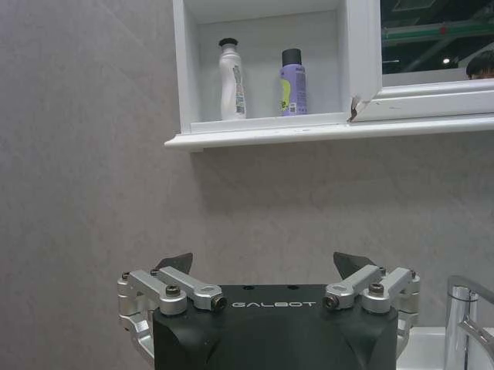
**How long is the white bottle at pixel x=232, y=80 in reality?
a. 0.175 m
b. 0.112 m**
b.

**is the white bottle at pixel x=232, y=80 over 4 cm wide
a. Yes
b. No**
b.

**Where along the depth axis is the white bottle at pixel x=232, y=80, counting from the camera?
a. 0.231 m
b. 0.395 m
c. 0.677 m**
b.

